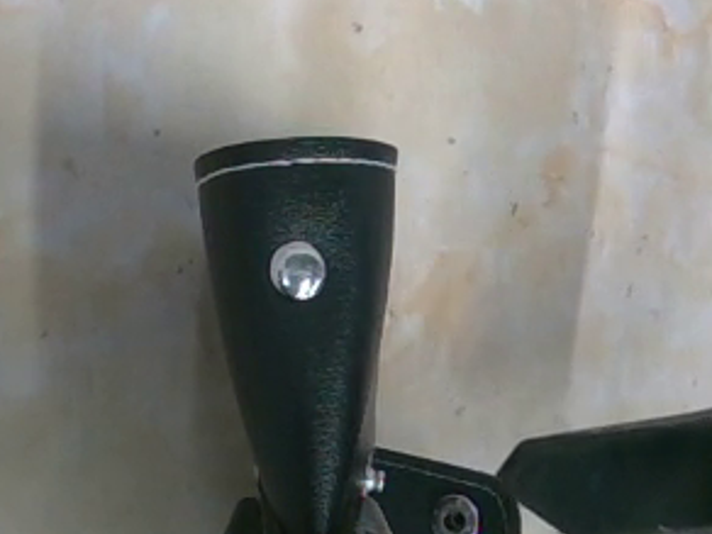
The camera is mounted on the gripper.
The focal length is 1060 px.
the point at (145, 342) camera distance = 17.6 centimetres
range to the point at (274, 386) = 12.3 centimetres
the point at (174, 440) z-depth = 18.2 centimetres
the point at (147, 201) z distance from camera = 17.4 centimetres
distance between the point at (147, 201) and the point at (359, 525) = 7.2 centimetres
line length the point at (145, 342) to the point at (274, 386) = 5.9 centimetres
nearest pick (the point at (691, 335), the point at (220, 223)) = the point at (220, 223)
